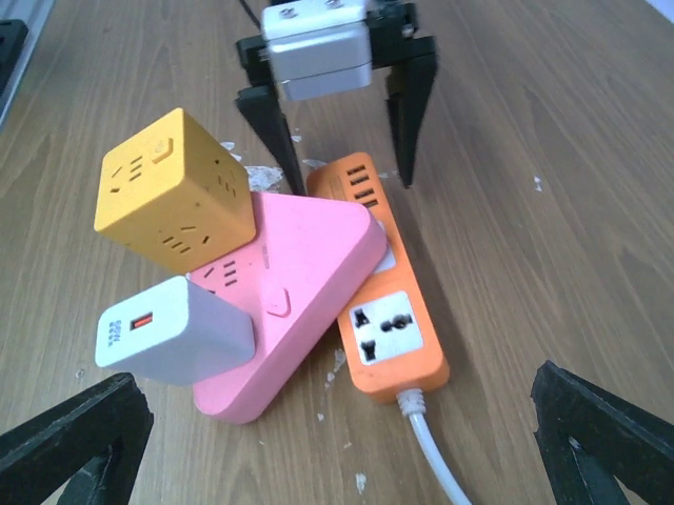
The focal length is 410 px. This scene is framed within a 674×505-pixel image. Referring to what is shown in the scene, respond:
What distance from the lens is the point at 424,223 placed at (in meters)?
0.305

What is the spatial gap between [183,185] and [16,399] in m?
0.165

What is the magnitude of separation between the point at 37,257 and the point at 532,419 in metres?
0.338

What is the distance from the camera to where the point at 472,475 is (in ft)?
0.701

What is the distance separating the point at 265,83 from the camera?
9.30 inches

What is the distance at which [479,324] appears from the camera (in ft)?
0.857

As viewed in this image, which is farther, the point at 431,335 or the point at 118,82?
the point at 118,82

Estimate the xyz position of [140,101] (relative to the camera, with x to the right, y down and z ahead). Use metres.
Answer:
(-0.186, -0.143, 0.383)

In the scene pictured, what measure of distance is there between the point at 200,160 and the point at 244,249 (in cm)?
5.6

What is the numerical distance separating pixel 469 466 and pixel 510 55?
0.401m

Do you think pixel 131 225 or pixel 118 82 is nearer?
pixel 131 225

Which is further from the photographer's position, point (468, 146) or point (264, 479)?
point (468, 146)

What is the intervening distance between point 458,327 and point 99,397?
0.723ft

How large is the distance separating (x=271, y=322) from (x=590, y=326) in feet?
0.661

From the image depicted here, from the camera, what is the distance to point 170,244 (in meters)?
0.223

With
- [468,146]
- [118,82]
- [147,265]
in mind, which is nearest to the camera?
[147,265]

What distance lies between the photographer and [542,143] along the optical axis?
1.163 feet

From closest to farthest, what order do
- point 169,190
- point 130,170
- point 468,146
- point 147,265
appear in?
point 169,190 → point 130,170 → point 147,265 → point 468,146

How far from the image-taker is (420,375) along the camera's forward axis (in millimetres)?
203

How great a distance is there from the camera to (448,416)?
0.230 meters

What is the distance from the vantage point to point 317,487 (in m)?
0.210

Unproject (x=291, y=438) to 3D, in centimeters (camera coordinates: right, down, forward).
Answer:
(-2.6, 10.0, 22.3)

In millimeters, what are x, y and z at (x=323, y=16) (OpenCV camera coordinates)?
(-6, -96, 165)
